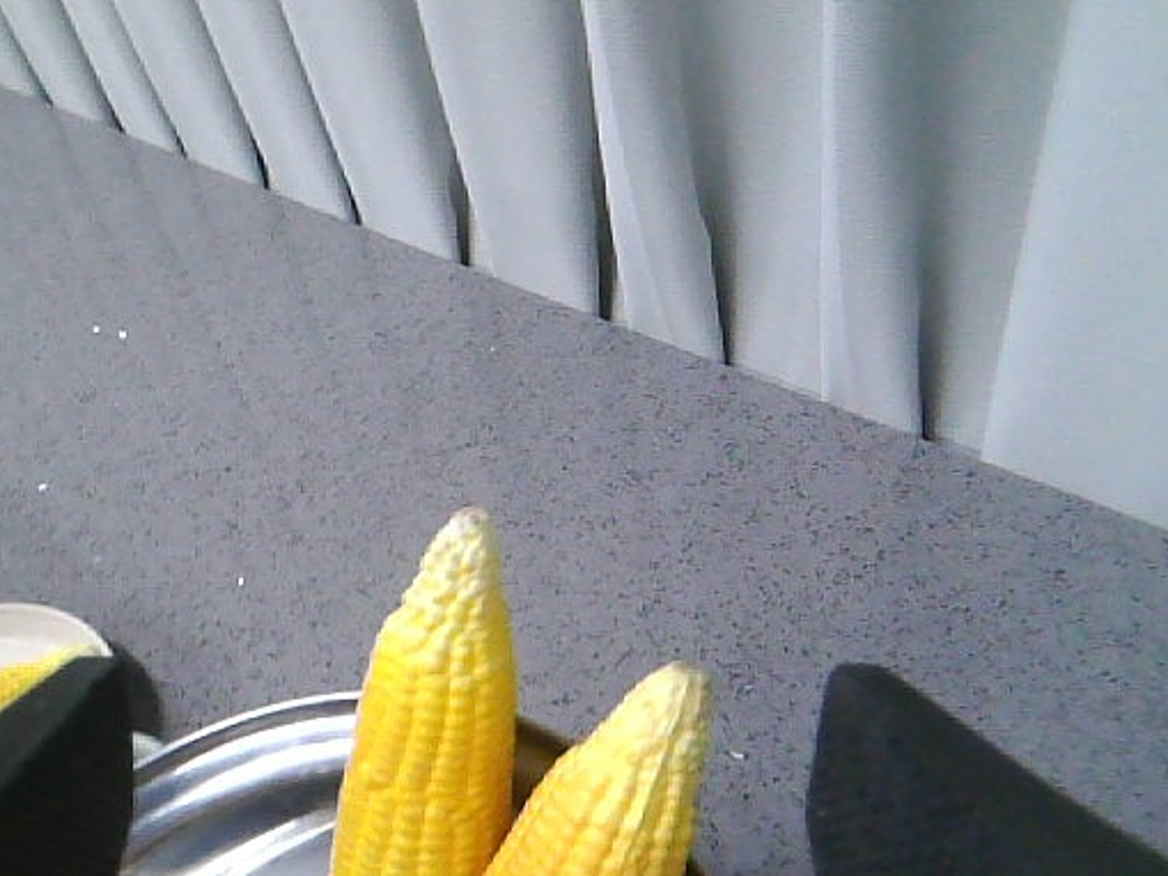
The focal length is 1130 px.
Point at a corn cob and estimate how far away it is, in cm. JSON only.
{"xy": [427, 778], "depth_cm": 28.0}
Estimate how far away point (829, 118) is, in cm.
46.7
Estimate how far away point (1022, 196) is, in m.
0.454
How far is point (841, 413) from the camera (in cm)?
58.7
